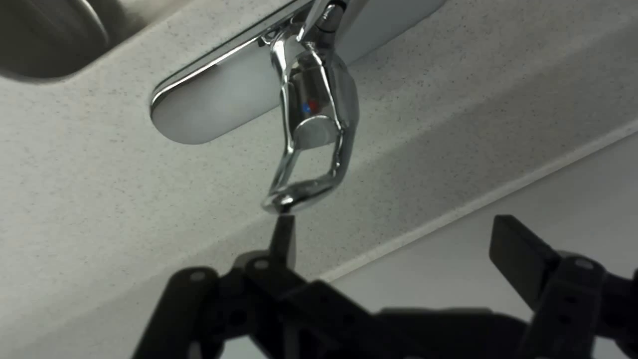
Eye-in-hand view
Operator: Tell me how far into the scene the spot at (115, 228) sits, measured from the camera. I need it in m. No need to be exact. Answer in JSON.
Robot: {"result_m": 0.35}
Operator: From the camera, how far is the spot at (219, 73) in m? No need to be exact. Answer in JSON.
Robot: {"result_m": 0.27}
Operator: At which pixel can you see a looped chrome lever handle, and how far away, in m? Answer in JSON.
Robot: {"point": [302, 192], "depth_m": 0.13}
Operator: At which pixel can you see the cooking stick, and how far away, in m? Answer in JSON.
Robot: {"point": null, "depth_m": null}
